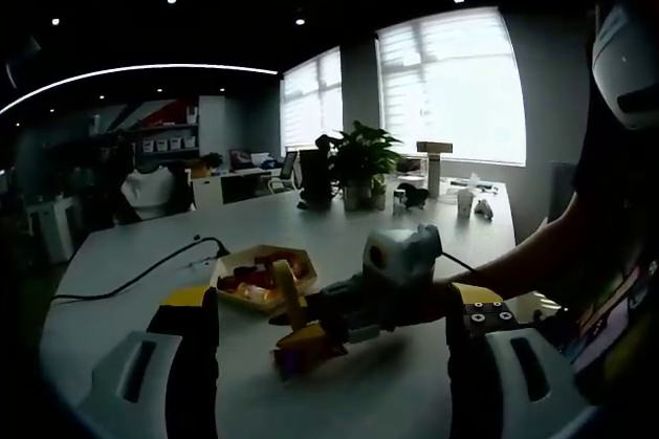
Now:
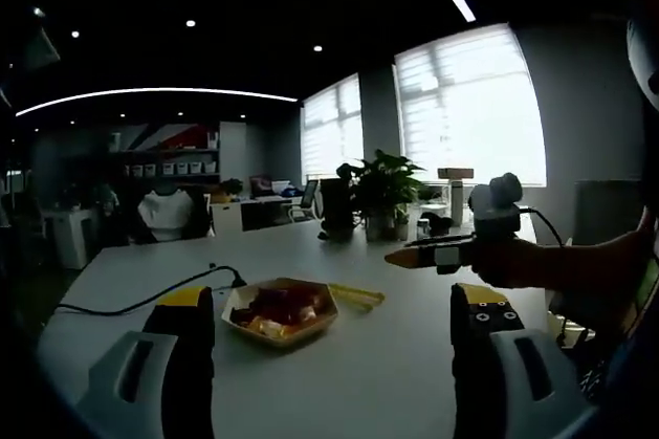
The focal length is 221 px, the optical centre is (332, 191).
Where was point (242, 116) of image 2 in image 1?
[221, 90]
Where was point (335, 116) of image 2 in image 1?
[315, 88]
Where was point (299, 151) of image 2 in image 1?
[278, 123]
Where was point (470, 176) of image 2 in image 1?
[449, 151]
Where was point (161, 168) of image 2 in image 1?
[141, 146]
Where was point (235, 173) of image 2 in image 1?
[214, 147]
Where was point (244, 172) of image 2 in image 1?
[224, 145]
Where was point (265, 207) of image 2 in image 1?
[245, 180]
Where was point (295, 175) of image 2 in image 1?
[275, 147]
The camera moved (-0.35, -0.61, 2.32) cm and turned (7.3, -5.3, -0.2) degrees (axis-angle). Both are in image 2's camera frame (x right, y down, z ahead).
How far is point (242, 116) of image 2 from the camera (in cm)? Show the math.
Same point in image 1: (221, 90)
Lens distortion: too large to triangulate
Depth ≈ 480.4 cm
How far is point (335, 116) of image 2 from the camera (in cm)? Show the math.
Same point in image 1: (315, 88)
Lens distortion: too large to triangulate
Depth ≈ 348.6 cm
